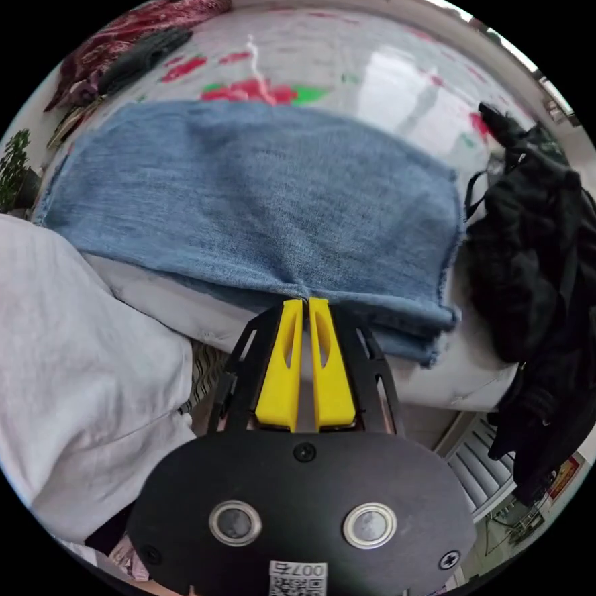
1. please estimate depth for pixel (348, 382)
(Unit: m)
Approx. 0.069m.
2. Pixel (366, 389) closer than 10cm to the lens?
Yes.
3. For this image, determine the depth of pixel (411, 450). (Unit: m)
Approx. 0.038m.
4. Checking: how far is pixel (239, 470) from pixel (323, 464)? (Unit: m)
Approx. 0.023m.
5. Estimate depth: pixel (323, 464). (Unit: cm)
Approx. 3.8cm.
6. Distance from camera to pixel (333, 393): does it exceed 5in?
No.
